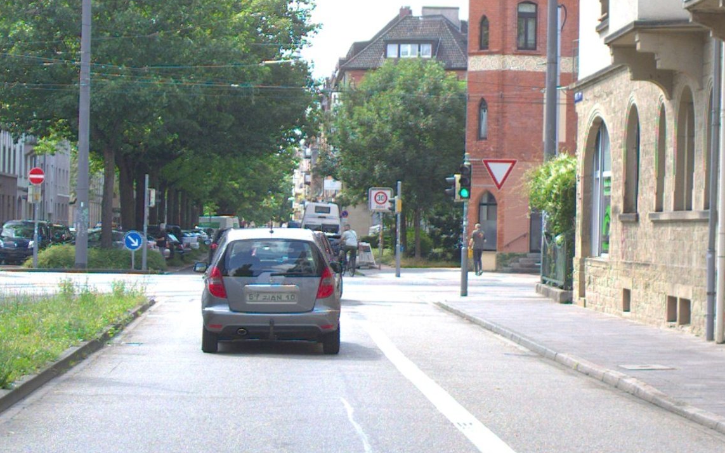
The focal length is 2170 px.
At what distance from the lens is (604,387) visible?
75.3 ft

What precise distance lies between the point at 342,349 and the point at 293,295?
6.11 feet

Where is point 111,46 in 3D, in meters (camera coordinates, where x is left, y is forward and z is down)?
(8.85, 76.63, -6.32)

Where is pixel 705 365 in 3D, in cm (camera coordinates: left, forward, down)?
(-394, 2520, 160)

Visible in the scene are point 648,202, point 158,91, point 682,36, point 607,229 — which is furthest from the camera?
point 158,91

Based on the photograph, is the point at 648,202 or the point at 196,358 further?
the point at 648,202

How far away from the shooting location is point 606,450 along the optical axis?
52.6 ft

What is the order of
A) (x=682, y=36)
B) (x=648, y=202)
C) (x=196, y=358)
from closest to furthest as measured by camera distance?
(x=196, y=358), (x=682, y=36), (x=648, y=202)

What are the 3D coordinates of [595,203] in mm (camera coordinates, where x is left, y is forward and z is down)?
(-5021, 47256, -497)

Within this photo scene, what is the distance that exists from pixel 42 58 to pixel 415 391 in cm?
5624

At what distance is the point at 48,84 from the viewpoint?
77.0 metres

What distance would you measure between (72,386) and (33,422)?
3.88 metres

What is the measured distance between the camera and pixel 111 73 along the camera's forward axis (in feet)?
252

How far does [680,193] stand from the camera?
117 feet

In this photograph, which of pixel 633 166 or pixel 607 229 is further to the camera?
pixel 607 229

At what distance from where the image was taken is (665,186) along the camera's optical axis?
36789 mm

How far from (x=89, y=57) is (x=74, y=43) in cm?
87

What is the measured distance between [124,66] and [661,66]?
1745 inches

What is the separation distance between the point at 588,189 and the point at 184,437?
31.7m

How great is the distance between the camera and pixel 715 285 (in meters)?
32.1

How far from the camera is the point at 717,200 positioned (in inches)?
1272

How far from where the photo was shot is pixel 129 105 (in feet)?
248

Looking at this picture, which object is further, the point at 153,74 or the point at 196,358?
the point at 153,74
